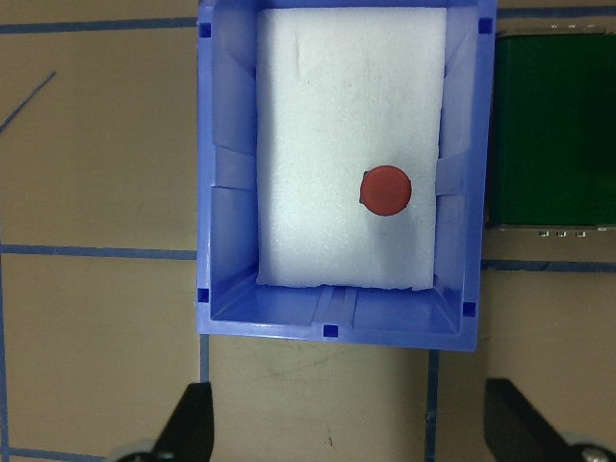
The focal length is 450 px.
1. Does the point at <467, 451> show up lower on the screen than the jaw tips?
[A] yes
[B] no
[A] yes
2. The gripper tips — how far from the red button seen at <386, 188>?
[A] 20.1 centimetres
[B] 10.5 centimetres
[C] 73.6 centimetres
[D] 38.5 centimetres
[A] 20.1 centimetres
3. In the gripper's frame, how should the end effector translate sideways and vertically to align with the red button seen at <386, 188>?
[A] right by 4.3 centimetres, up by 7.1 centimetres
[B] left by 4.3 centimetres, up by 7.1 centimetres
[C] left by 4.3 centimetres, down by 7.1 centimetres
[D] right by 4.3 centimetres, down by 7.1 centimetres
[A] right by 4.3 centimetres, up by 7.1 centimetres
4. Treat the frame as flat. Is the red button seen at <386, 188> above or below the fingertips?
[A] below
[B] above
[B] above
